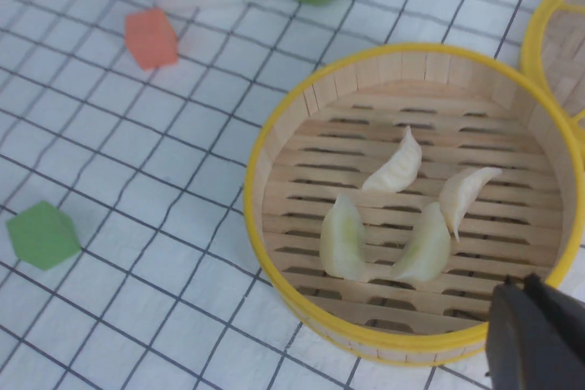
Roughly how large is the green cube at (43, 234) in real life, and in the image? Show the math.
Physical span ≈ 4.8 cm
Opposite edges: (15, 251), (71, 220)
Span in pixels = √((71 − 15)² + (251 − 220)²) = 64 px
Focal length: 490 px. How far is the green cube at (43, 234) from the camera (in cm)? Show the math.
Distance from the camera = focal length × physical span ÷ span in pixels = 490 × 4.8 ÷ 64 = 36.8 cm
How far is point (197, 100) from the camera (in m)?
0.454
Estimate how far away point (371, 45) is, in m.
0.449
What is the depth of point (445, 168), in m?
0.361
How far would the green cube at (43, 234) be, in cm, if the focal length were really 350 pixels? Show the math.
Distance from the camera = focal length × physical span ÷ span in pixels = 350 × 4.8 ÷ 64 = 26.2 cm
